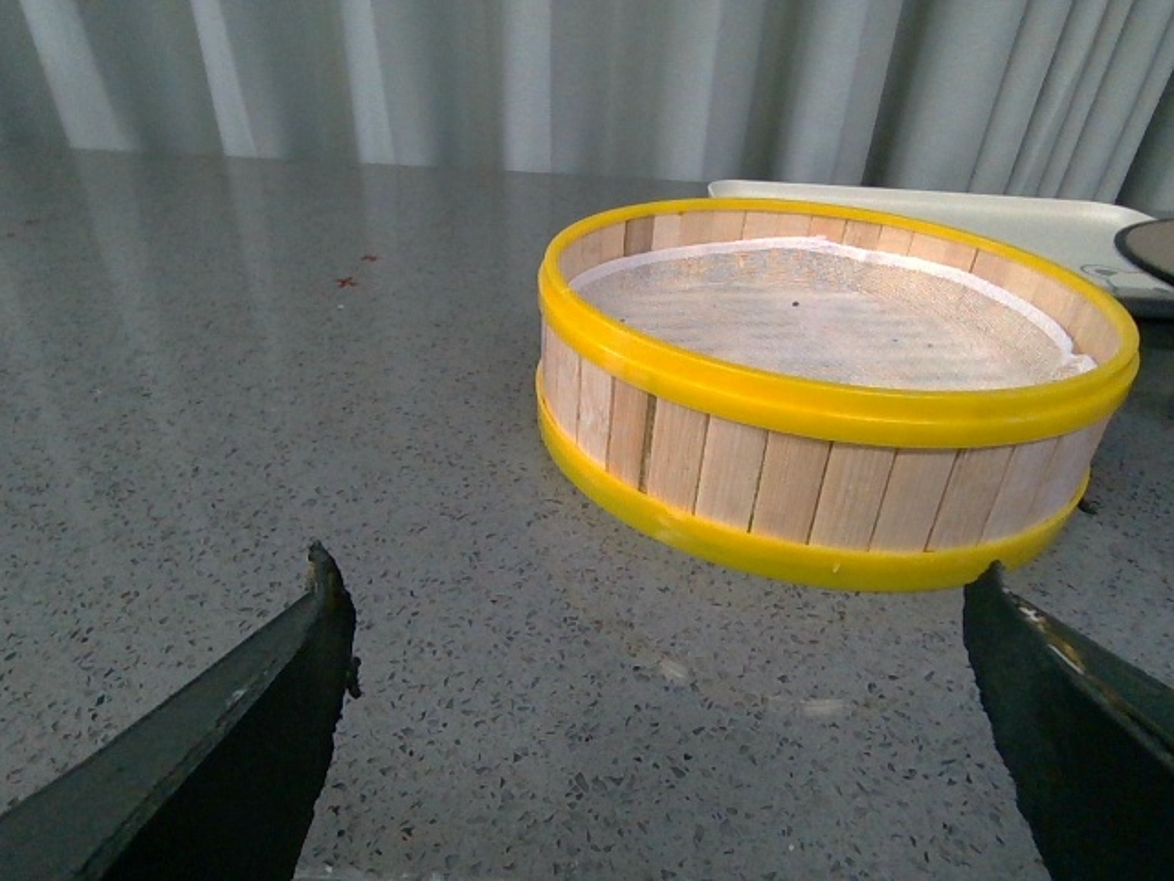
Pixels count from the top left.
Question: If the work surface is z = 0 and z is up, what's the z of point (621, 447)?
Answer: Measured up from the work surface, point (621, 447) is at 1.1 inches.

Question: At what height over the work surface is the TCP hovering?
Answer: To bring its tips level with the work surface, the hand must descend 3.1 inches.

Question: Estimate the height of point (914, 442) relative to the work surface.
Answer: Relative to the work surface, the height of point (914, 442) is 2.1 inches.

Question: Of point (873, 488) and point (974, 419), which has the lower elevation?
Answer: Of point (873, 488) and point (974, 419), point (873, 488) is lower.

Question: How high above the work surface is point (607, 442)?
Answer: Measured up from the work surface, point (607, 442) is at 1.0 inches.

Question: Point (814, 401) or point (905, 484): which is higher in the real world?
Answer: Of point (814, 401) and point (905, 484), point (814, 401) is higher.

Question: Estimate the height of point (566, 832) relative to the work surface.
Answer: Point (566, 832) is 0.0 inches above the work surface.

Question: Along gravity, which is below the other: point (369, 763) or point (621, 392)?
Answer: The one that's lower is point (369, 763).

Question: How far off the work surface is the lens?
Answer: The camera is 5.9 inches above the work surface.

